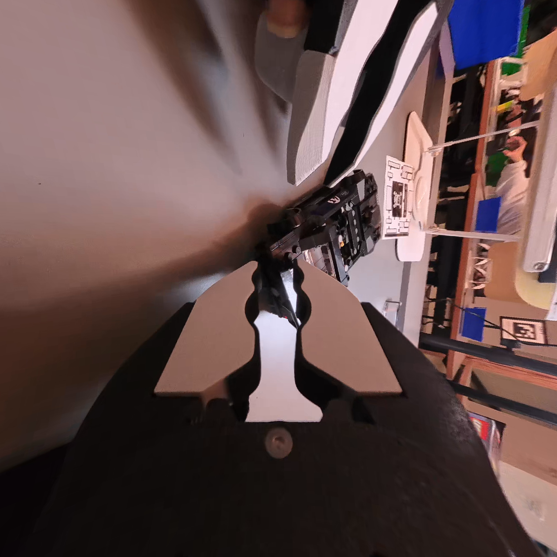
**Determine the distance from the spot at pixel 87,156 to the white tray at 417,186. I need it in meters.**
Roughly 0.437 meters.

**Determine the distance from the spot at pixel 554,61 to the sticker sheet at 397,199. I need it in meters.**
Roughly 0.192 meters.

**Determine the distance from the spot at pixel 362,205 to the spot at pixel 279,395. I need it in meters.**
Roughly 0.173 meters.

